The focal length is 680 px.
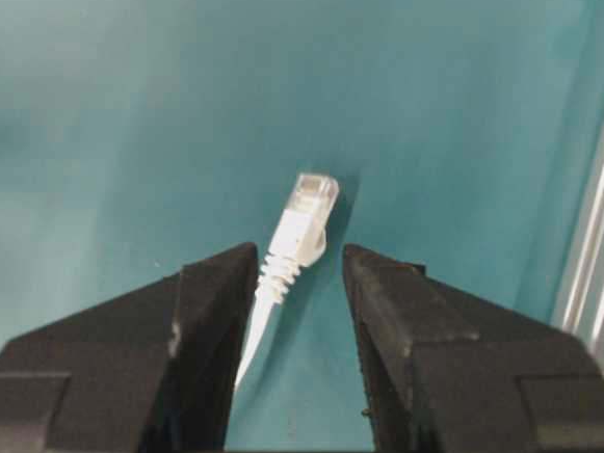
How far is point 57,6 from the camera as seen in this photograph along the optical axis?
21.6 cm

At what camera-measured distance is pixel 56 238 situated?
0.208m

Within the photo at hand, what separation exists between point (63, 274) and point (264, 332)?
0.209 ft

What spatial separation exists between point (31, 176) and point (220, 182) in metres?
0.059

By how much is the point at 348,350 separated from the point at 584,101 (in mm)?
105

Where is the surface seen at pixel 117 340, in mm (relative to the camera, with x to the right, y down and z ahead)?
(-23, 14, 84)

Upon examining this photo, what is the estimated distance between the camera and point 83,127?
8.33 inches

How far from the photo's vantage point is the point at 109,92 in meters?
0.213

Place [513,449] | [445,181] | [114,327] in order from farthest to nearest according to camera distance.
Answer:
[445,181] > [114,327] > [513,449]

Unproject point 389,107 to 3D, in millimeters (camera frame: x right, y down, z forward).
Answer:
(27, -37, 210)

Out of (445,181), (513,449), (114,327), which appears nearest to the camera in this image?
(513,449)

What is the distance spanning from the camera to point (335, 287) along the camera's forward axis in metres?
0.205

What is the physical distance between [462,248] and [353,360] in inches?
1.84

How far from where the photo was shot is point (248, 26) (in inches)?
8.42

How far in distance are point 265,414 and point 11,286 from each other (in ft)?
0.283

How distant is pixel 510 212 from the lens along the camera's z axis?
205 mm

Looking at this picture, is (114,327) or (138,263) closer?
(114,327)

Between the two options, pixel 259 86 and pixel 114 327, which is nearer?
pixel 114 327

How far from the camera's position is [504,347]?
0.275ft

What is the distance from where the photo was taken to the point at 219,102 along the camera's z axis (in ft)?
0.694

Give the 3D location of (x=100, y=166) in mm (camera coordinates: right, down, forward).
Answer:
(-62, -19, 210)

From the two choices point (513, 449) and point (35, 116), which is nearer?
point (513, 449)

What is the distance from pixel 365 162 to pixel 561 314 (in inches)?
2.85
